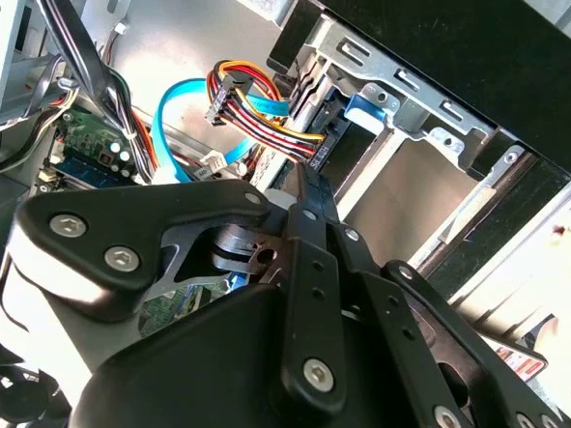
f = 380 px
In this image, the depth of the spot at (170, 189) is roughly 98 millimeters.
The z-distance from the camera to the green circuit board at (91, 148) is 312 millimeters.
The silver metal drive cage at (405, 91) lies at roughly 143 millimeters from the camera.
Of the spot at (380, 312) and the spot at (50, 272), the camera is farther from the spot at (380, 312).
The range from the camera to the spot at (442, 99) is 145 millimeters.
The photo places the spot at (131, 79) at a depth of 303 millimeters.
